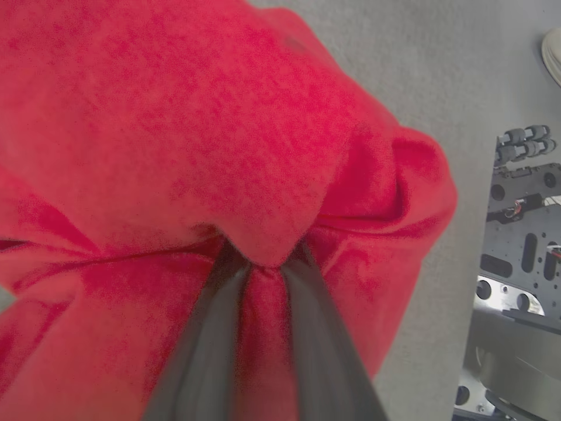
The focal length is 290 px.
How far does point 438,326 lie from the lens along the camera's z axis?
0.17 meters

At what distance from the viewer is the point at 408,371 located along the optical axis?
0.523 feet

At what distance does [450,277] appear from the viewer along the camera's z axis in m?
0.17

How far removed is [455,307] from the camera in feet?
0.56

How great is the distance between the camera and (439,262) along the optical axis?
17.0 cm

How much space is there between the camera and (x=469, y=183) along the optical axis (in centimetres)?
18.2

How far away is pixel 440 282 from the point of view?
169mm

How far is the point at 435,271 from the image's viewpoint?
0.552ft
